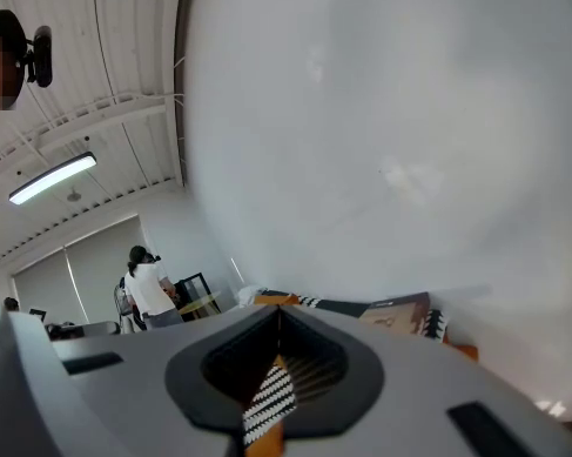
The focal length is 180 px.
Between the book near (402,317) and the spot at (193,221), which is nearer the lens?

book near (402,317)

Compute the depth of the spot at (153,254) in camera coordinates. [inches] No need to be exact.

97

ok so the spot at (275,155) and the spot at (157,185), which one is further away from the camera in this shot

spot at (157,185)

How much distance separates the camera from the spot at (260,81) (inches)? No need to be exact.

20

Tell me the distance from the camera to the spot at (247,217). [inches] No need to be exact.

44

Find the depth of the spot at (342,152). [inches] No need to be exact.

16

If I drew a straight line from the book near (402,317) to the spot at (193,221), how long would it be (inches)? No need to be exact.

120

